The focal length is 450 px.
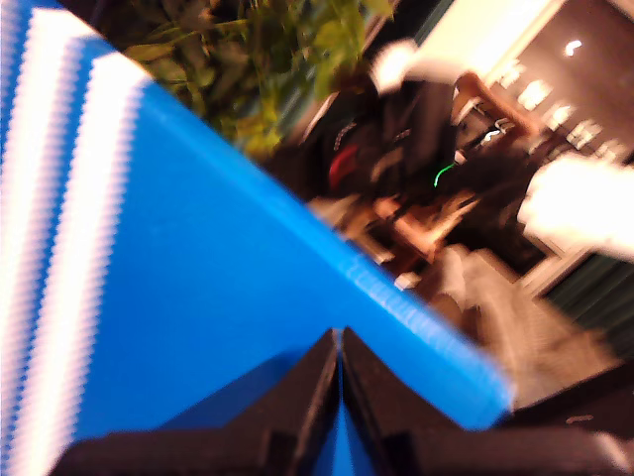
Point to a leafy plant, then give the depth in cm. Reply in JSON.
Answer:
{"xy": [258, 59], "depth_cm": 67.0}

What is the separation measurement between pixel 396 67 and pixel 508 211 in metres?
0.149

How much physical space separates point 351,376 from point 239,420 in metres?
0.029

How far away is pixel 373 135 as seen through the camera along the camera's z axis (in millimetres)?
335

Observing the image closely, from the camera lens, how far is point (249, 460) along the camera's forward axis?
0.176 ft

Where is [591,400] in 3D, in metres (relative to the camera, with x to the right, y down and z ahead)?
(0.252, 0.146, 0.431)

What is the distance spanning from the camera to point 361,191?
1.115 feet

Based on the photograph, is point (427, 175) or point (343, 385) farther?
point (427, 175)

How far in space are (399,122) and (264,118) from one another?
418mm

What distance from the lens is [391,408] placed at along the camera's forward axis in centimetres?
8.6

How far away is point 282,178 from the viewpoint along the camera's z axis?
0.332m

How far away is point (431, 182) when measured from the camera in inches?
14.69

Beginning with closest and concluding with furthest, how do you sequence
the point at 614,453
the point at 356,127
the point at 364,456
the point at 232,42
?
the point at 614,453 < the point at 364,456 < the point at 356,127 < the point at 232,42

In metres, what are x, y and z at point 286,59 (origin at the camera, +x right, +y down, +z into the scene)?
(-0.063, -0.285, 0.684)

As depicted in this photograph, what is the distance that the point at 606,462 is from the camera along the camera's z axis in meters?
0.052

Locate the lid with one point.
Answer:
[199,289]

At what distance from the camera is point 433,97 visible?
0.352 m

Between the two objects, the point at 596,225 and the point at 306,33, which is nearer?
the point at 596,225

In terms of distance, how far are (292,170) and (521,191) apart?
0.620 feet
